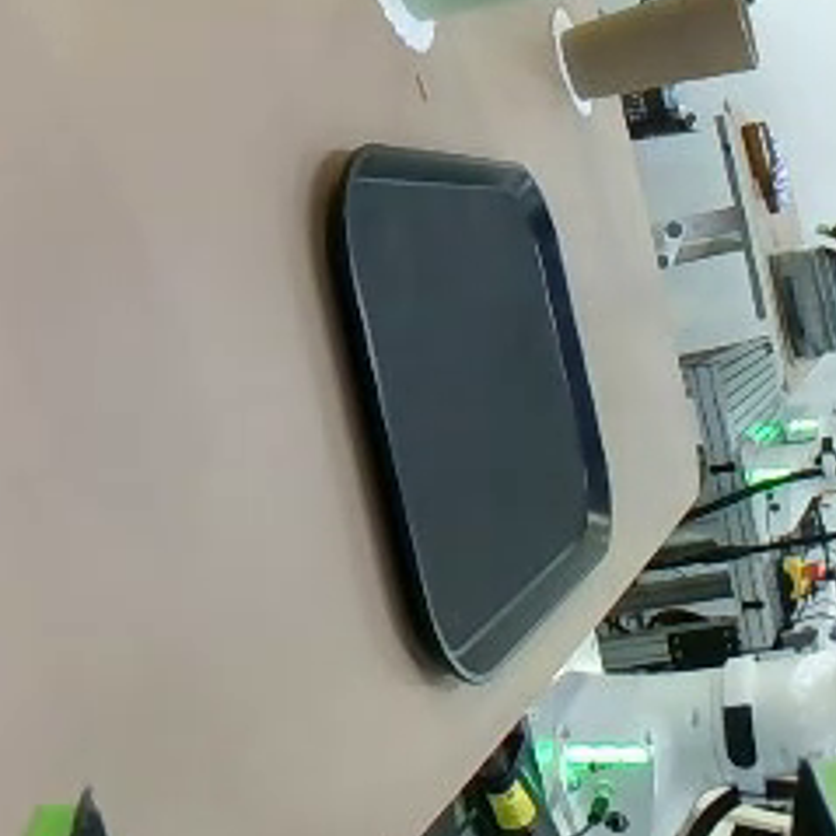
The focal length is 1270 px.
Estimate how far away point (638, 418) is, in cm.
108.9
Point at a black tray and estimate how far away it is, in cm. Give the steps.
Position in the image: (445, 250)
Edges: (422, 153), (529, 634)
Size in the image = √((529 − 422)² + (634 − 153)²) = 493 px
Physical size ≈ 26.7 cm
Distance from the camera = focal length × physical size / size in the image = 1270 × 26.7 / 493 = 68.8 cm
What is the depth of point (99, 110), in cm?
41.3
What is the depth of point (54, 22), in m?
0.395
